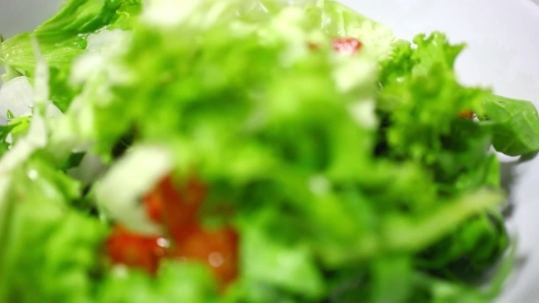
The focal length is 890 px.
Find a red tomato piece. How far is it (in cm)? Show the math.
Location: (211, 251)
Edge pixels: (183, 238), (237, 263)
Size in pixels = sqrt((237 - 183)^2 + (263 - 238)^2) = 60 px
True size ≈ 1.4 cm
Depth = focal length * true size / size in pixels = 890 * 1.4 / 60 = 20.8 cm
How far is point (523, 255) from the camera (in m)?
0.240
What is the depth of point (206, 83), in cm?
19.6
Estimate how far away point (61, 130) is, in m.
0.245
